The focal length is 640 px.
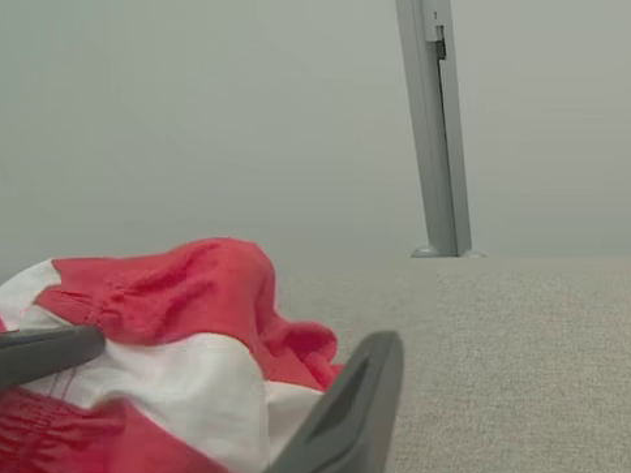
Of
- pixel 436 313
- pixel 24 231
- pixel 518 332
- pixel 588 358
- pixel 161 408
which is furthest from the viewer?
pixel 24 231

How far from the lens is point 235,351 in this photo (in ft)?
0.758

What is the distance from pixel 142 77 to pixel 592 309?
66.8 cm

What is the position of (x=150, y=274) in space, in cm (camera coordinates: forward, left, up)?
(26.9, 5.9, -1.5)

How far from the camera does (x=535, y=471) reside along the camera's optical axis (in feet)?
0.777

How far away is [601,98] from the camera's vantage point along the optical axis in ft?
2.191

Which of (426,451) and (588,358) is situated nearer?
(426,451)

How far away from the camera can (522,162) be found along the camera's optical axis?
2.396ft

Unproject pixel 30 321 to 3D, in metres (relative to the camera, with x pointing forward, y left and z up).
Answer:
(0.267, 0.098, -0.031)

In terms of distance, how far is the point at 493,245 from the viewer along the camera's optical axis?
784 mm

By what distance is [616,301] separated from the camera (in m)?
0.356

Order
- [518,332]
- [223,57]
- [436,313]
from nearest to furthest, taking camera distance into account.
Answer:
[518,332]
[436,313]
[223,57]

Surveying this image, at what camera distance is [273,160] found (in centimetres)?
85.9

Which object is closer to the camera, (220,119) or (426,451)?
(426,451)

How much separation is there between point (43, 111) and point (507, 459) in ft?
2.731

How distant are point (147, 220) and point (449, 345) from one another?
2.236 feet

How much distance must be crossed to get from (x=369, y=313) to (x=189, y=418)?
194 millimetres

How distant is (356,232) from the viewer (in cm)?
85.9

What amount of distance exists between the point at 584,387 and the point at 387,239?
0.575 metres

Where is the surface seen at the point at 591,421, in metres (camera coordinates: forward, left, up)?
(0.257, -0.116, -0.081)

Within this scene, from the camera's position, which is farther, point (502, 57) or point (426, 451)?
point (502, 57)

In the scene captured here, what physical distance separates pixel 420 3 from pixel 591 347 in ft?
1.689

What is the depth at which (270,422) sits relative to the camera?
0.228 metres
